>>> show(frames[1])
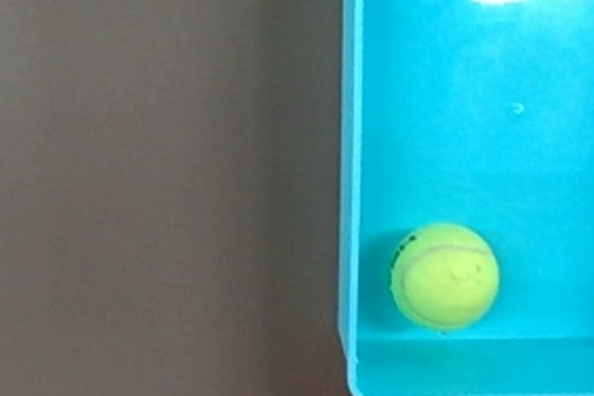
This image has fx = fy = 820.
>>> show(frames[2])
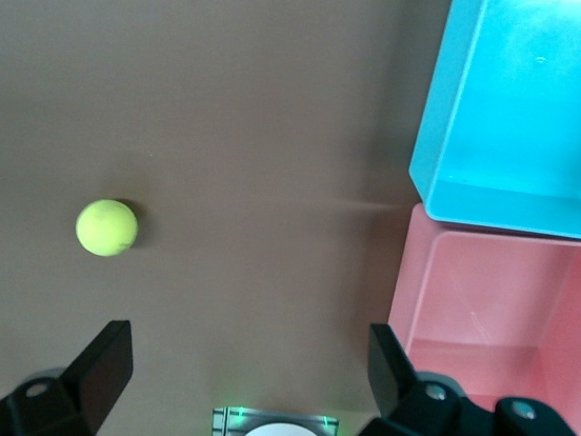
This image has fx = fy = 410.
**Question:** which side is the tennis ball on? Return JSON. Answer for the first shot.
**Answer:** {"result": "right"}

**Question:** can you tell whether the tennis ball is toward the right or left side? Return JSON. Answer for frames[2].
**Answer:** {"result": "left"}

